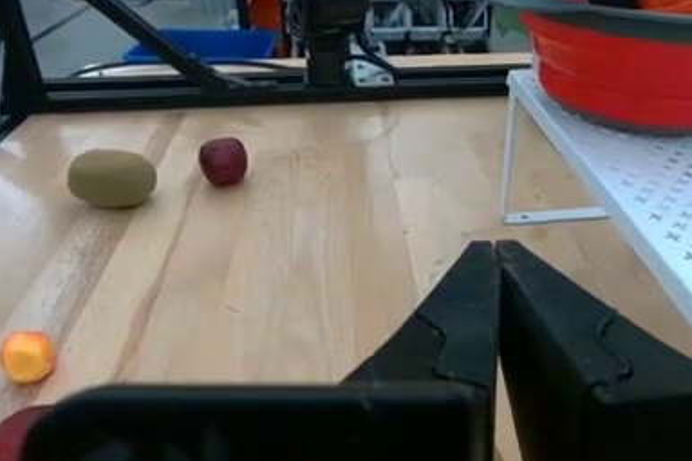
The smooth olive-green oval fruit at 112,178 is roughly 4.9 centimeters across.
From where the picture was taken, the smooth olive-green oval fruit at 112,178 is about 50.2 centimeters away.
